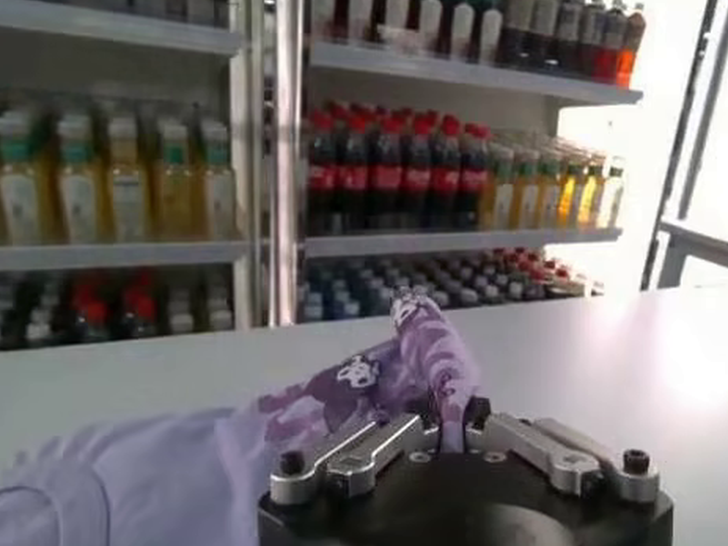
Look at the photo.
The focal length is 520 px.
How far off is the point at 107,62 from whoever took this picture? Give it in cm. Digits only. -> 113.5
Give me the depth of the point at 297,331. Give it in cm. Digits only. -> 49.2
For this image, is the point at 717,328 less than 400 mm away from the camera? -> Nope
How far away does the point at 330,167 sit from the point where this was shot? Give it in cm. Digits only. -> 101.6
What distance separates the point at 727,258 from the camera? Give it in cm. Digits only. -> 105.0
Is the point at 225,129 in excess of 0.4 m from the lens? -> Yep
